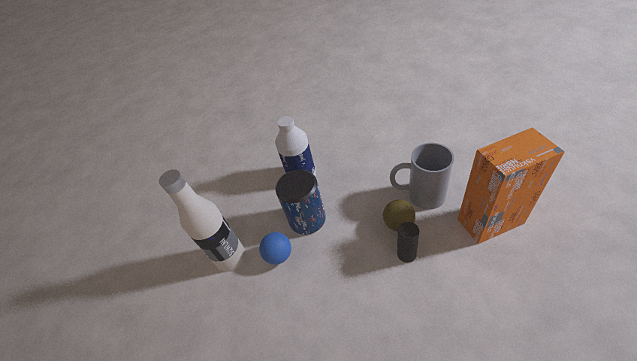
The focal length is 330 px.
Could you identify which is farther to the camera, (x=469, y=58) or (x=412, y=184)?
(x=469, y=58)

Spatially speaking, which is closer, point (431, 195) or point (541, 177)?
point (541, 177)

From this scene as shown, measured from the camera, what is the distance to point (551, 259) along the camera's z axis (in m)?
0.529

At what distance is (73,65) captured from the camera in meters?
1.303

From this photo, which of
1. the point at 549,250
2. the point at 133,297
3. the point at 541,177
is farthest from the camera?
the point at 133,297

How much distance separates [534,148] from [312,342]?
424 millimetres

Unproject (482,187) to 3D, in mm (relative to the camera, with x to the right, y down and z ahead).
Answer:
(241, 10, 489)

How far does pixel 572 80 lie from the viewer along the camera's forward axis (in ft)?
2.580

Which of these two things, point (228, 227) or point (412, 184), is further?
point (412, 184)

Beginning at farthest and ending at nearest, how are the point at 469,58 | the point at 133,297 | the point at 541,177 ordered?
the point at 469,58, the point at 133,297, the point at 541,177

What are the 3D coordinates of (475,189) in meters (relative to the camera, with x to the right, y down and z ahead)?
(0.240, 0.013, 0.508)

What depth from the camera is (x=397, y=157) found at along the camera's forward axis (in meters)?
0.721

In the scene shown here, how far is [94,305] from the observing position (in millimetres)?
609

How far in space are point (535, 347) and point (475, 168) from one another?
10.15 inches

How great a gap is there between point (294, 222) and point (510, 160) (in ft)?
1.169

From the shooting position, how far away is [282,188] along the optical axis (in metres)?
0.571

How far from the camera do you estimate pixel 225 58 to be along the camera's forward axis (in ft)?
3.735

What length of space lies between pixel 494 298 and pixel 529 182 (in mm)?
182

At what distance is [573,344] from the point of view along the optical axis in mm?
452

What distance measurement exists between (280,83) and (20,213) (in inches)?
28.72

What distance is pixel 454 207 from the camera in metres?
0.619

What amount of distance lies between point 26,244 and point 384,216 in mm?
779

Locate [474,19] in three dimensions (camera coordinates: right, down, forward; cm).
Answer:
(48.6, -50.2, 103.8)
